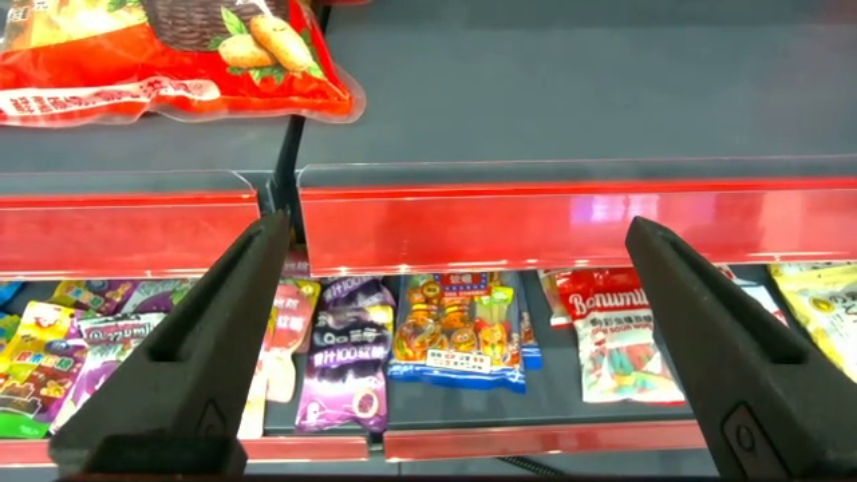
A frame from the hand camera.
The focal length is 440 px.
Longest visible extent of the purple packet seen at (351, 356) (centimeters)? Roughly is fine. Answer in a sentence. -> Judging from the image, the purple packet seen at (351, 356) is about 13 cm long.
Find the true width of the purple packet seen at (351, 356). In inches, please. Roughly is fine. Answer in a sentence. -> Edge to edge, the purple packet seen at (351, 356) spans 4 in.
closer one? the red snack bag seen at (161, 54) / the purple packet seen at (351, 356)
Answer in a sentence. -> Of the two, the red snack bag seen at (161, 54) and the purple packet seen at (351, 356), the one nearest the camera is the red snack bag.
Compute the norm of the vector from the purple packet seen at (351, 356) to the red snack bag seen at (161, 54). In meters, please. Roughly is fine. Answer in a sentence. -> The real-world distance between the purple packet seen at (351, 356) and the red snack bag seen at (161, 54) is approximately 0.38 m.
